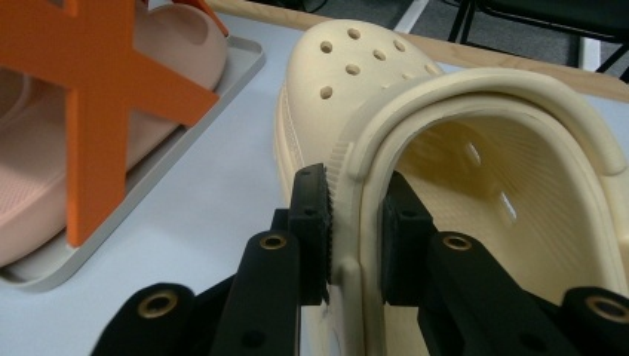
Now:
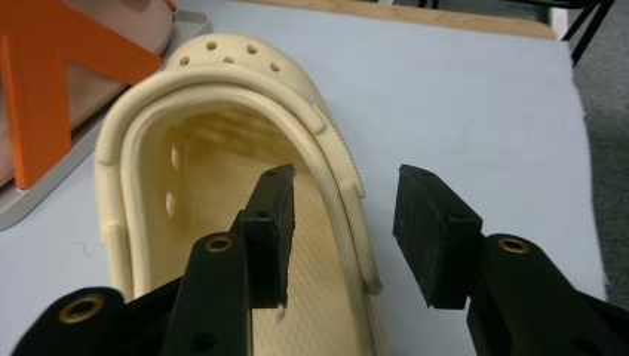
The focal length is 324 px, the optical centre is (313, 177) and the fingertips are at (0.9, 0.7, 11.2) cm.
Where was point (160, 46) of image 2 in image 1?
[215, 81]
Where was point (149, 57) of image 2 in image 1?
[204, 95]
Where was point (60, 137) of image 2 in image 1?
[114, 187]
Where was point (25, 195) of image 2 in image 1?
[76, 252]
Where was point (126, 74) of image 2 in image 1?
[182, 115]
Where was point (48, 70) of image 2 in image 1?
[111, 120]
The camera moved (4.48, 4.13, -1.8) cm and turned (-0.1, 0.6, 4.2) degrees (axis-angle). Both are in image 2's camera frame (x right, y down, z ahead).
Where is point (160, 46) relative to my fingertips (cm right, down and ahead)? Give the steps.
In image 1: (215, 81)
Lens distortion: small
Without the rotation = (215, 81) rotated by (0.1, -0.6, -4.2) degrees = (204, 88)
Parallax in x = 204 - 160 = 44 px
Pixels from centre = 204 - 313 = -109 px
Depth = (focal length × move right - pixels from centre × move ahead) / parallax = (324 × 4.48 - (-109) × (-1.8)) / 44 = (1451.52 - 196.2) / 44 = 1255.32 / 44 = 28.5 cm
Right of the camera ≈ -13.6 cm
Down from the camera ≈ -11.6 cm
Offset = (right, down, depth) - fingertips = (-13.6, -11.6, 28.5) - (0.9, 0.7, 11.2) = (-14.5, -12.3, 17.3) cm
Would closing now pinch that exact spot? no
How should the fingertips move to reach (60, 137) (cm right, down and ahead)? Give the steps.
In image 1: (114, 187)
Lens distortion: small
Without the rotation = (114, 187) rotated by (0.1, -0.6, -4.2) degrees = (111, 201)
Parallax in y = 201 - 137 = 64 px
Pixels from centre = 201 - 177 = 24 px
Depth = (focal length × move down - pixels from centre × move ahead) / parallax = (324 × 4.13 - 24 × (-1.8)) / 64 = (1338.12 - (-43.2)) / 64 = 1381.32 / 64 = 21.6 cm
Right of the camera ≈ -17.1 cm
Down from the camera ≈ -2.7 cm
Offset = (right, down, depth) - fingertips = (-17.1, -2.7, 21.6) - (0.9, 0.7, 11.2) = (-18.0, -3.4, 10.4) cm
Would closing now pinch that exact spot? no
